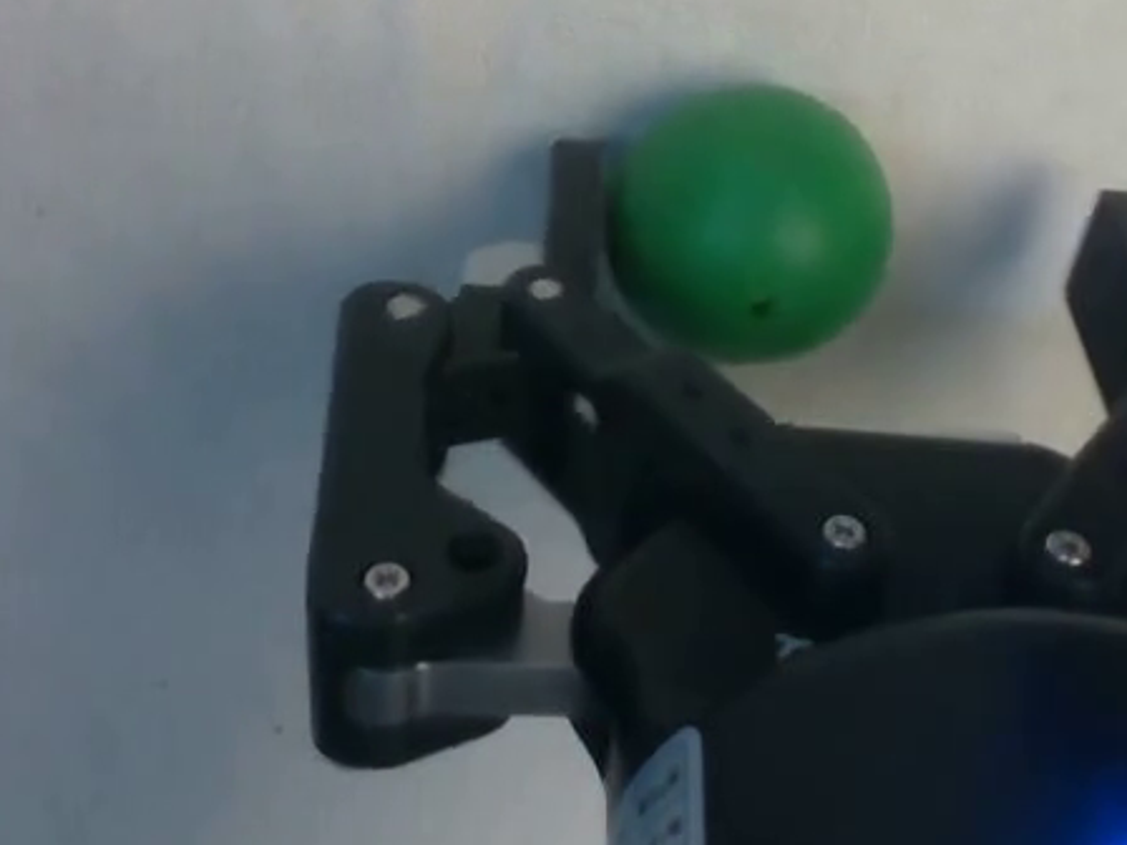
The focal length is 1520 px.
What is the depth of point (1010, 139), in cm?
25.8
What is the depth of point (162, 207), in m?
0.251
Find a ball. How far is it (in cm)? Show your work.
Location: (750, 220)
Opposite edges: (745, 83), (756, 360)
Apparent size = √((756 - 745)² + (360 - 83)²) = 277 px
Real size ≈ 4.2 cm
Depth = focal length · real size / apparent size = 1520 · 4.2 / 277 = 23.0 cm
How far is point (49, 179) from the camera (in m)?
0.246
